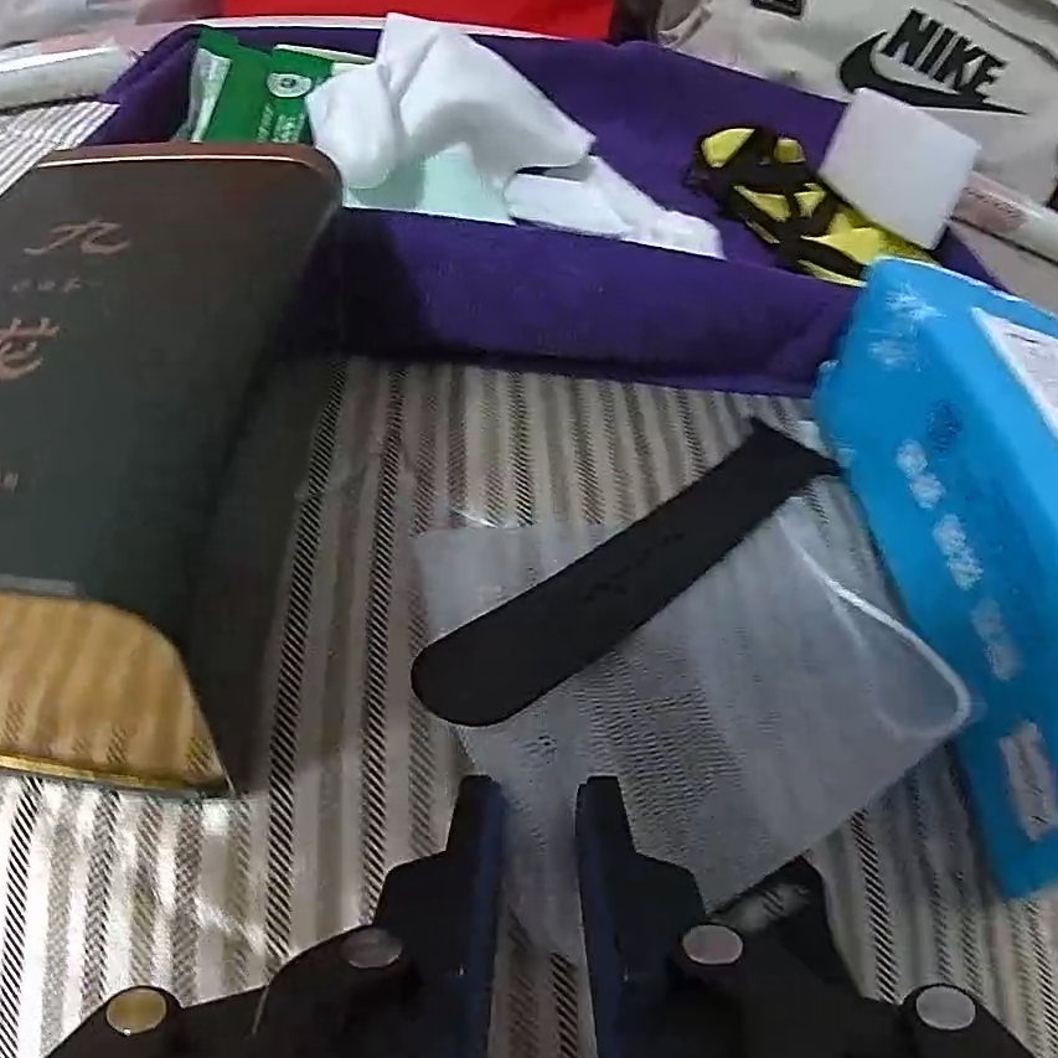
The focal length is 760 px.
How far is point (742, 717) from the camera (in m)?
0.152
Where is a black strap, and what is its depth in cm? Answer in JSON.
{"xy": [495, 665], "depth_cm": 14.6}
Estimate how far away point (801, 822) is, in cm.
14.1
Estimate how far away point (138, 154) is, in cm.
12.5
